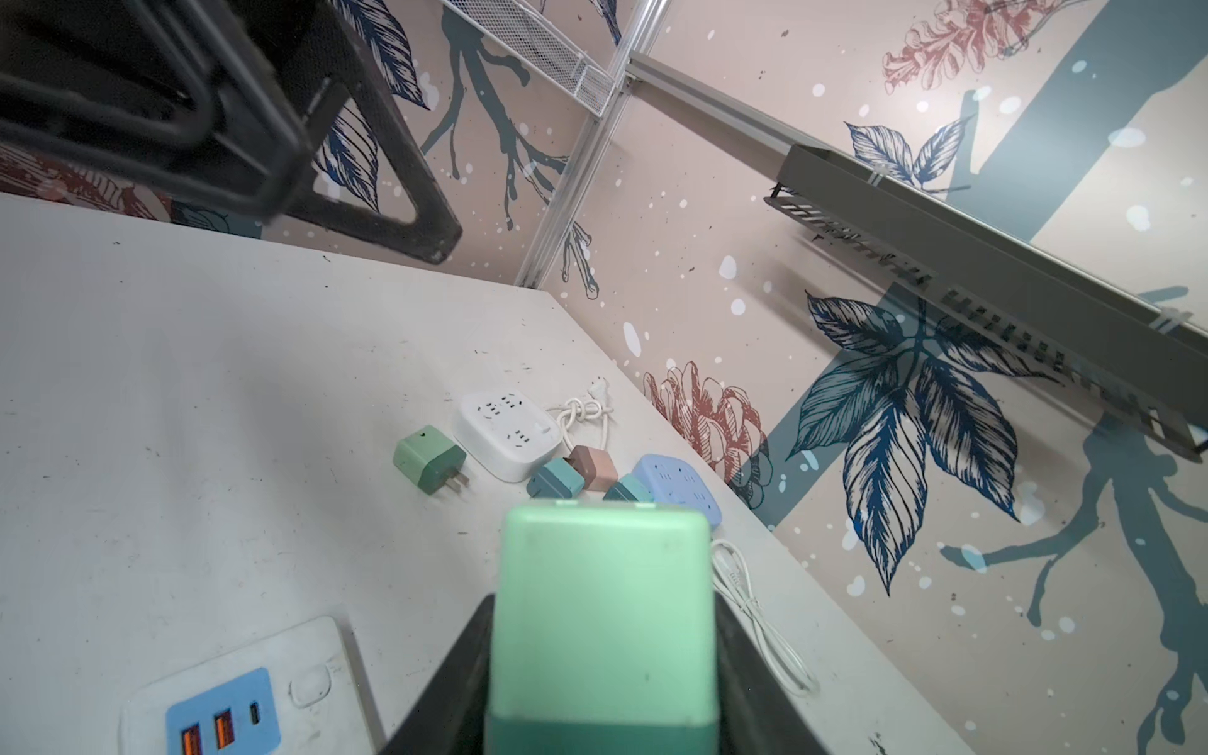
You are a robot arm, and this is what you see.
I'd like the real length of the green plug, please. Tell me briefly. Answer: End to end, the green plug spans about 6.4 centimetres.
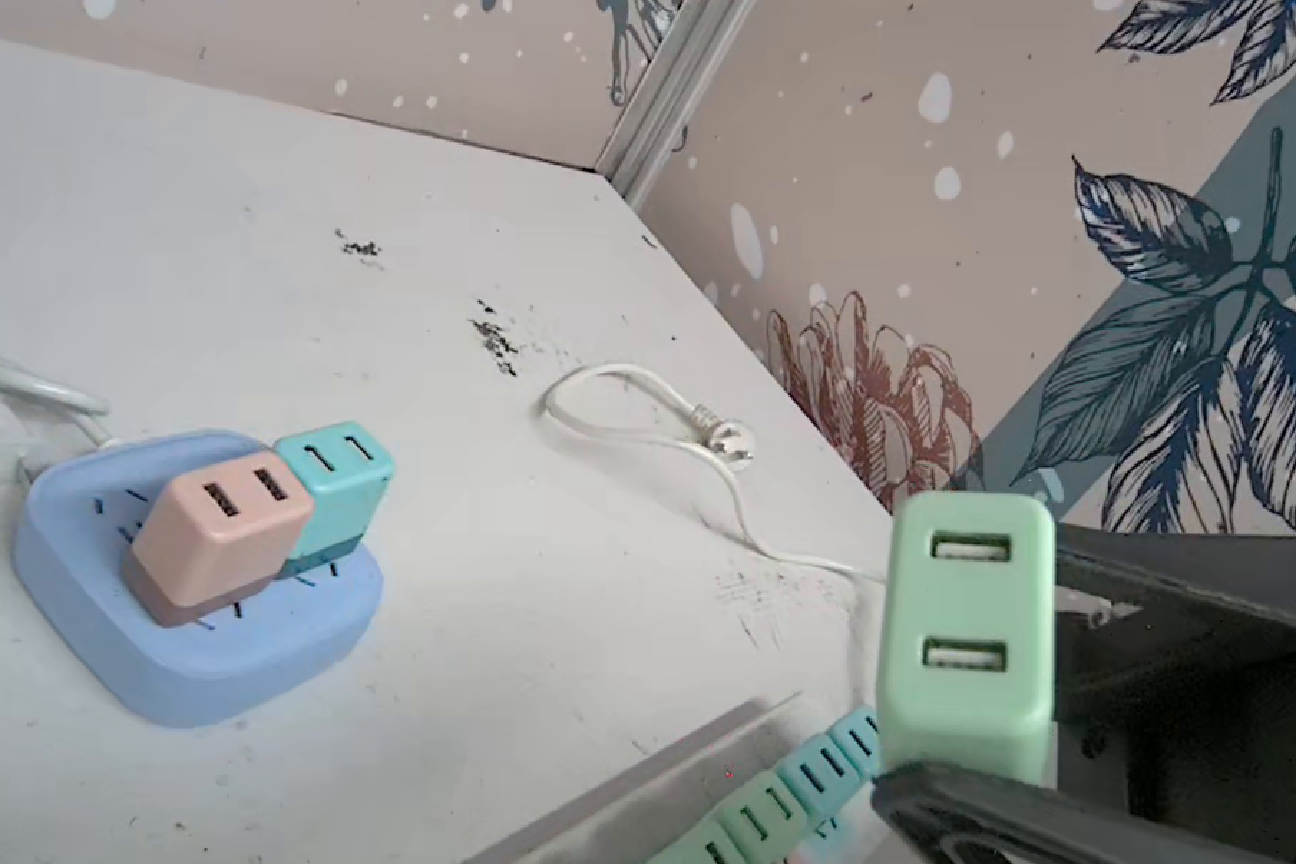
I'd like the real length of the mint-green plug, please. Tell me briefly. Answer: End to end, the mint-green plug spans about 4.1 centimetres.
